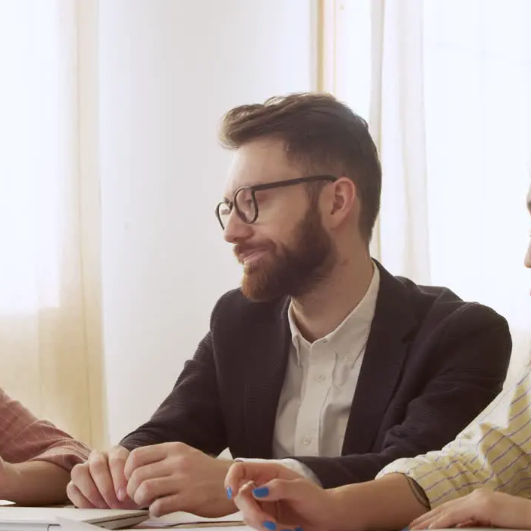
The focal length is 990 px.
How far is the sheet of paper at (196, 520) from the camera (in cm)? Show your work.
Endpoints: (137, 525), (242, 522)
Actual span: about 13.7 cm
Apparent span = sqrt((242 - 137)^2 + (525 - 522)^2) = 105 px
Distance = focal length * actual span / apparent span = 990 * 13.7 / 105 = 129.2 cm
